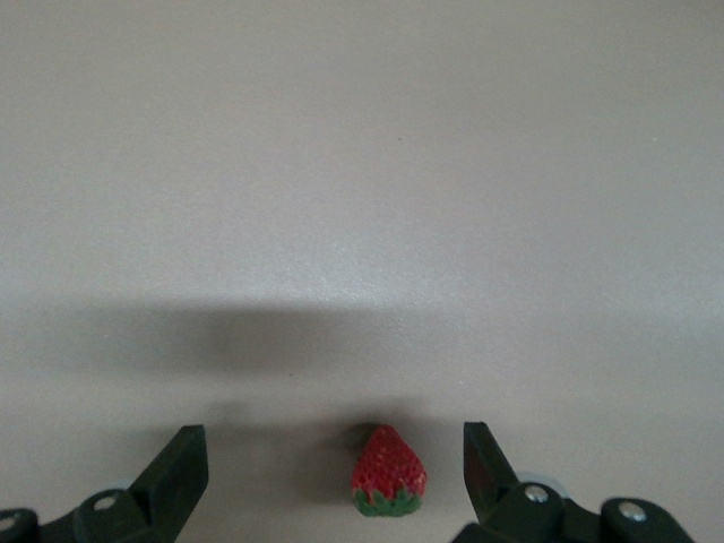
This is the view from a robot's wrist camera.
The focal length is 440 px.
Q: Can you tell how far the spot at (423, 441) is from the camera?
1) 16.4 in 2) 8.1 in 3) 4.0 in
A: 2
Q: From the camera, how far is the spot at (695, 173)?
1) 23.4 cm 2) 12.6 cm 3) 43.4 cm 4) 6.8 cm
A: 1
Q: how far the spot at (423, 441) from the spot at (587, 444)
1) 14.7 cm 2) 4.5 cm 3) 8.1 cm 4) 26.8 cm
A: 3
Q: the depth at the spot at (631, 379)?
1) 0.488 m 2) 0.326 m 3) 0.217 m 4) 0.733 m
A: 3
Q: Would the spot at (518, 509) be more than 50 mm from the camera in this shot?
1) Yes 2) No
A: 1
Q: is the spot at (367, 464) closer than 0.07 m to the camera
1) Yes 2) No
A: 2
